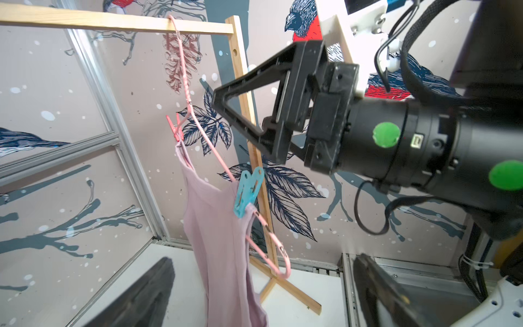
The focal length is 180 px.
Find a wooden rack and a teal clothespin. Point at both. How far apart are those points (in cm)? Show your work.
Wooden rack: at (102, 23), depth ≈ 17.5 cm
Teal clothespin: at (251, 182), depth ≈ 17.2 cm
Gap across the image ≈ 20.1 cm
Depth gap = 17.5 − 17.2 = 0.3 cm
Distance = √(gap across the image² + depth gap²) = √(20.1² + 0.3²) = 20.1 cm
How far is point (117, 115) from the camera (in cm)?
61.1
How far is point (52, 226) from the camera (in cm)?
51.5
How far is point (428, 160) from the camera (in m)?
0.10
